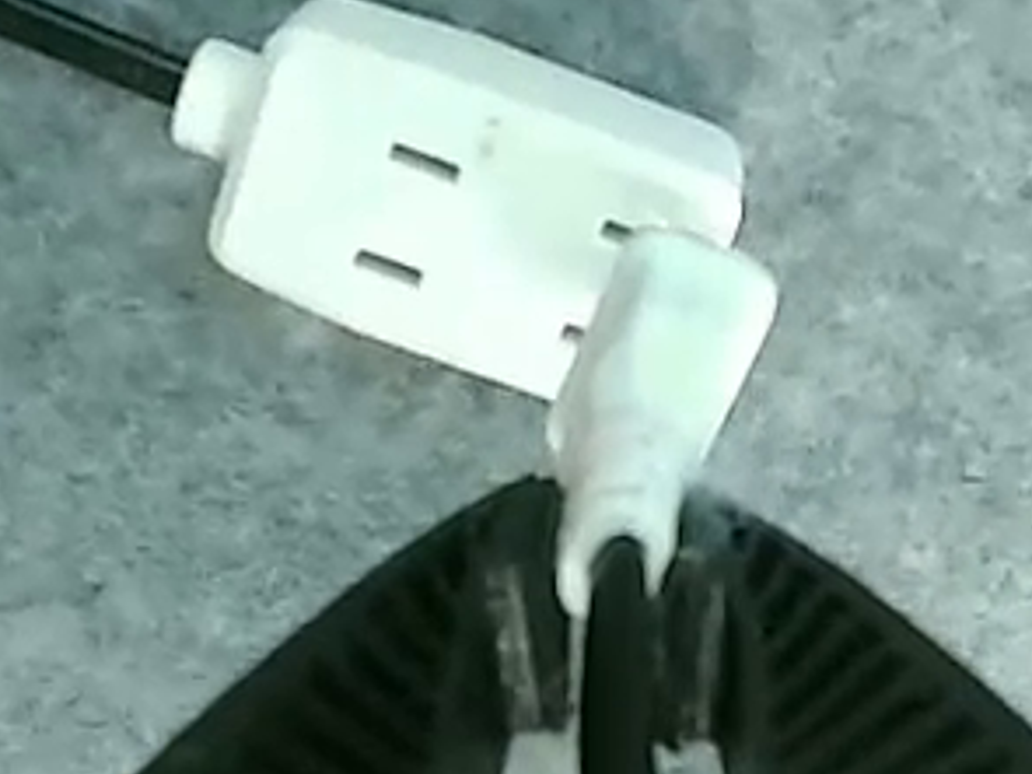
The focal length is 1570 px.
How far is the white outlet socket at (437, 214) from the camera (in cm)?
16.1
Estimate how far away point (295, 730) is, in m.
0.098
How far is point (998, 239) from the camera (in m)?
0.175
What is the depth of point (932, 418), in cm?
18.4
